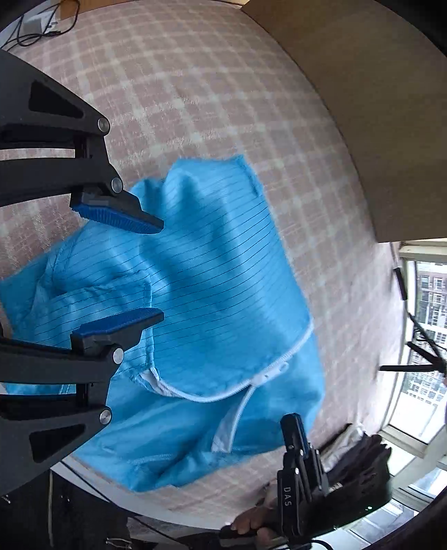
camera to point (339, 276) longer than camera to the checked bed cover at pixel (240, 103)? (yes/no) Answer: Yes
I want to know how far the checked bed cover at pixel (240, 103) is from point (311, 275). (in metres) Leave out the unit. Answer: 0.233
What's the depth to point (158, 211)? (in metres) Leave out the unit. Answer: 0.130
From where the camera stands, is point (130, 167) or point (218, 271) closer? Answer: point (218, 271)
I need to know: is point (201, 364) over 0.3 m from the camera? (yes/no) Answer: No
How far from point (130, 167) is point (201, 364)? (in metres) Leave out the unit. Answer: 0.183
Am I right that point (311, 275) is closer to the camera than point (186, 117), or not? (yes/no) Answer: No
